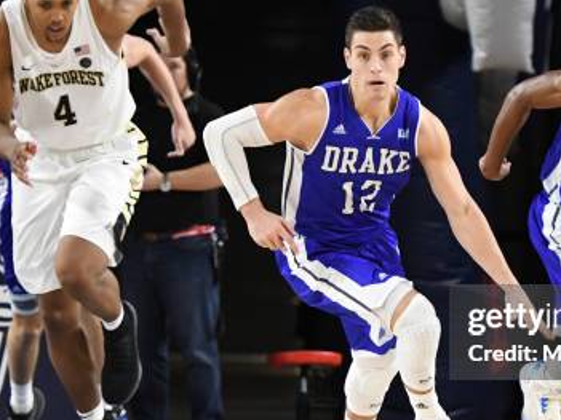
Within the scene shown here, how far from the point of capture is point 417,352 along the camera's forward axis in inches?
454

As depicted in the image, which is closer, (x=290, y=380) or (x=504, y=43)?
(x=504, y=43)

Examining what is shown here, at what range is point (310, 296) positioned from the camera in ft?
40.0

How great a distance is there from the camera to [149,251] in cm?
1646

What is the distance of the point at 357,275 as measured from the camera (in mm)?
11832

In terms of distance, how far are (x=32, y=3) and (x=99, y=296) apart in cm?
114

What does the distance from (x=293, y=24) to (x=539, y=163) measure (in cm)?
1865

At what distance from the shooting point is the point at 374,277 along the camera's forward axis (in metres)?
11.9

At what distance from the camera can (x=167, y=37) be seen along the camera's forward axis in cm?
1373

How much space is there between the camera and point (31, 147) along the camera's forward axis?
12262mm

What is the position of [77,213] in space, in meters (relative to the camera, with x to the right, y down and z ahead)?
(-0.77, 0.01, 12.57)

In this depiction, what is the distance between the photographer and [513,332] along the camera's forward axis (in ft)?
64.3

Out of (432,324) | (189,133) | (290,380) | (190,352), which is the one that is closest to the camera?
(432,324)

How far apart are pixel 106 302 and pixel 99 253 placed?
21cm

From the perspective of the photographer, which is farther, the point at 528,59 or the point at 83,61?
the point at 528,59

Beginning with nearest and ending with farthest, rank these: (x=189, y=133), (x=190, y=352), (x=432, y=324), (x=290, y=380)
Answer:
(x=432, y=324), (x=189, y=133), (x=190, y=352), (x=290, y=380)

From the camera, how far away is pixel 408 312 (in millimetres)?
11452

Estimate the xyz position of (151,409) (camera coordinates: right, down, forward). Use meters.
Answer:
(-0.64, 0.99, 16.49)

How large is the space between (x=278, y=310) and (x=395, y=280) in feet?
92.4

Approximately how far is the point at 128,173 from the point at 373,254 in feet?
4.82

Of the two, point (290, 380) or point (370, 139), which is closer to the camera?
point (370, 139)

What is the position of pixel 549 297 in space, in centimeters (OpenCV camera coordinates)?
(163, 53, 2004)

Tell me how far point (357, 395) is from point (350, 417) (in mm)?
87
